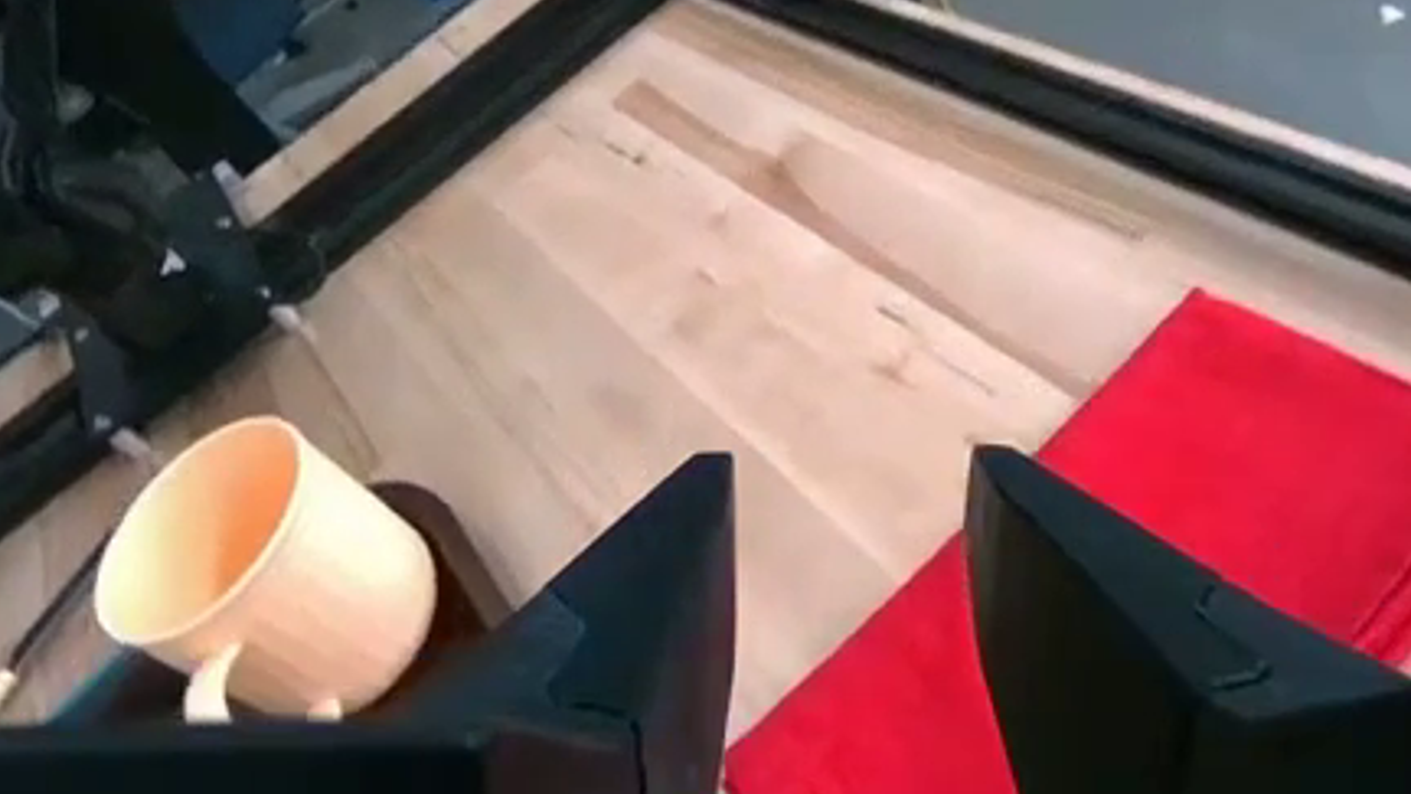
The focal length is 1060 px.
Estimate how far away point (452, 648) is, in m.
0.39
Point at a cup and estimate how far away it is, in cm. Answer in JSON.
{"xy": [262, 586], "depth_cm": 33.5}
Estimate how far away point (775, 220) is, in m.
0.48
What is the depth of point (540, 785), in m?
0.04
